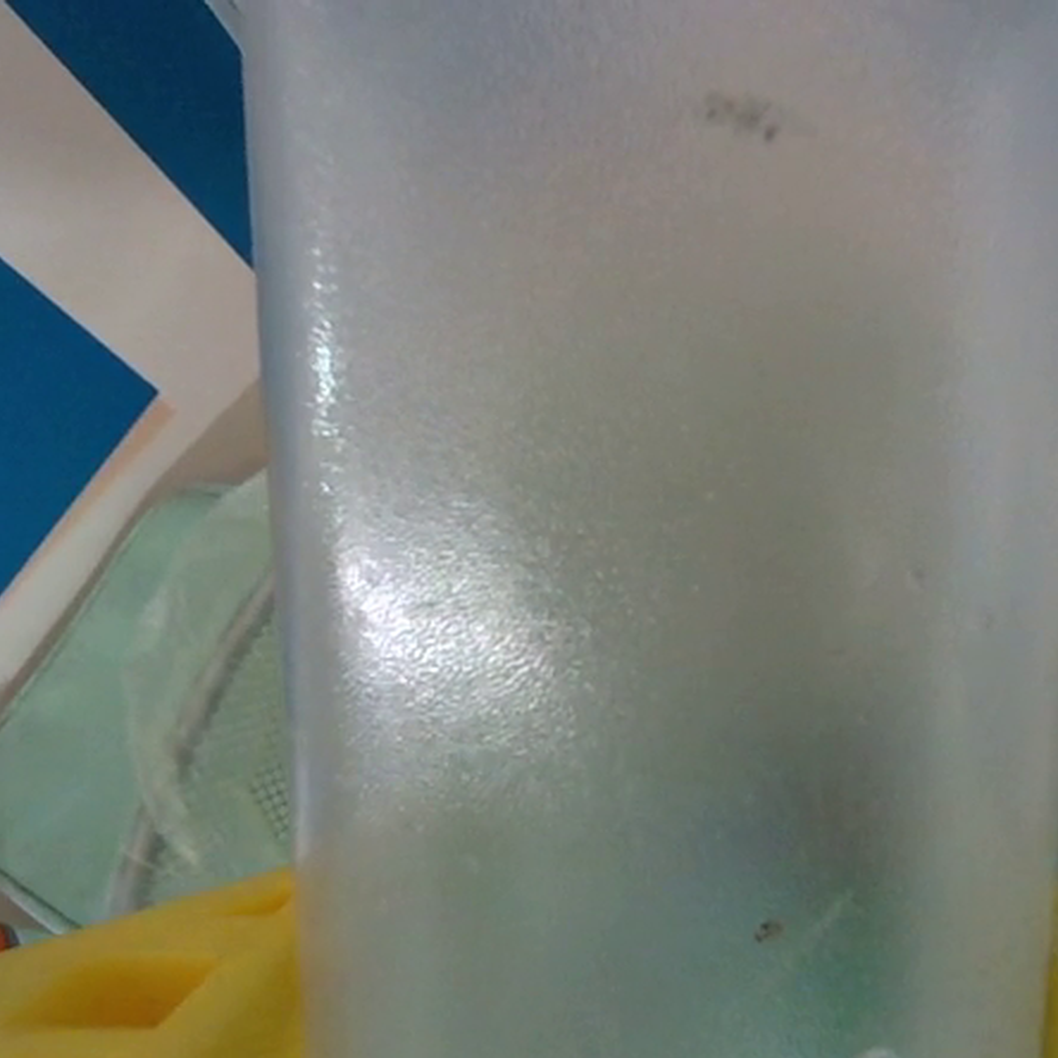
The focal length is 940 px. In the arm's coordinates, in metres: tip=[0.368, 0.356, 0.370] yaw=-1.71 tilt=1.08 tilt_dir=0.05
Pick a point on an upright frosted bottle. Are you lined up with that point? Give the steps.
Upright frosted bottle: at (687, 477)
Spot straight below the gripper: (671, 906)
Offset right in the picture ≈ 0.019 m
Offset up in the picture ≈ 0.012 m
Picture right, in the arm's axes = (cos(yaw), sin(yaw)) = (cos(-1.71), sin(-1.71)) = (-0.139, -0.990)
Picture up, in the arm's axes = (-sin(yaw), cos(yaw)) = (0.990, -0.139)
Move = offset right · picture right + offset up · picture up = 0.019 · (-0.139, -0.990) + 0.012 · (0.990, -0.139) = (0.009, -0.020) m
Target = tip + move = (0.368, 0.356) + (0.009, -0.020) = (0.377, 0.336) m
Length of the move = √(0.009² + (-0.020)²) = 0.022 m
Lined up (within 0.02 m)? 0.022 ≥ 0.02, so no
